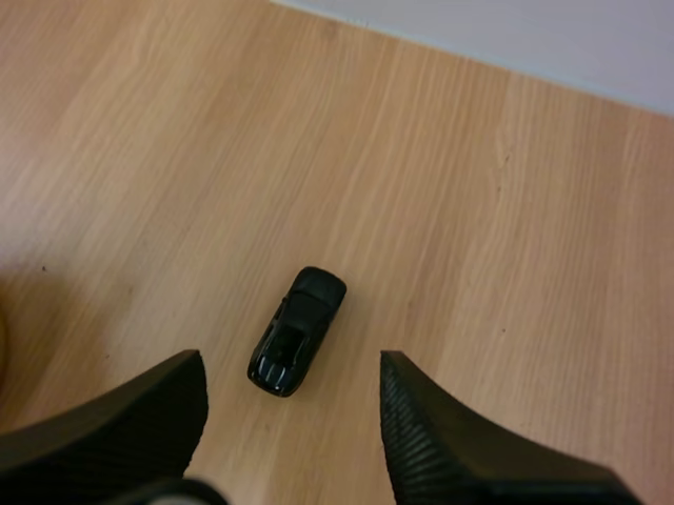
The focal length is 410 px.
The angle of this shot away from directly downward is 19°.
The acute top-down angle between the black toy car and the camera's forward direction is 22°.
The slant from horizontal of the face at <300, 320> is 6°.
